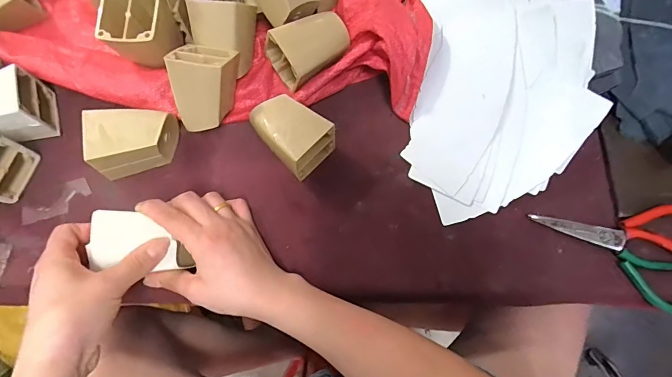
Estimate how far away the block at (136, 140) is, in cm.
39.2
